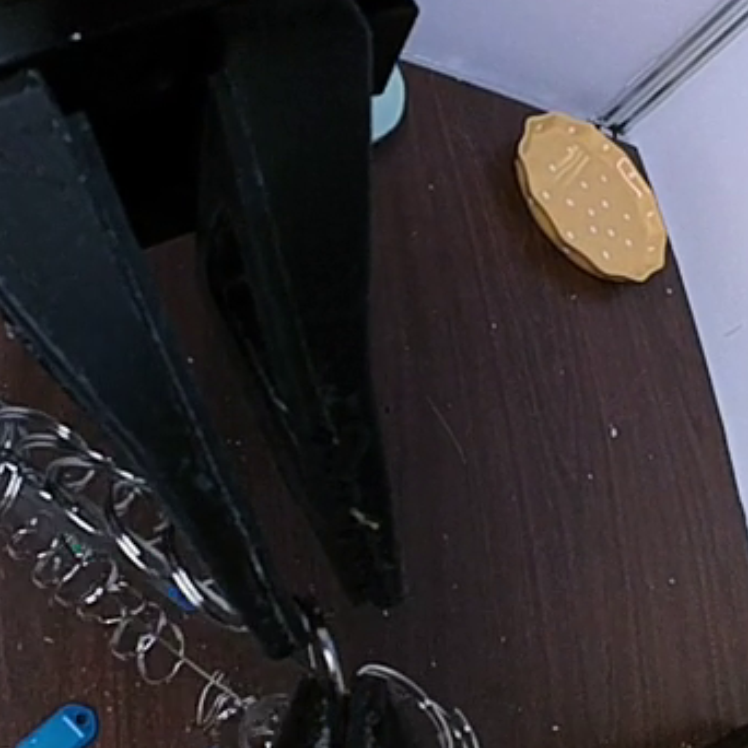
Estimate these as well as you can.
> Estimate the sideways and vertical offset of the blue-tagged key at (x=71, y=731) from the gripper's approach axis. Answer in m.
Left by 0.135 m / down by 0.234 m
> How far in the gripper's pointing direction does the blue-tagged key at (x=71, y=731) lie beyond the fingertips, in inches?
5.7 in
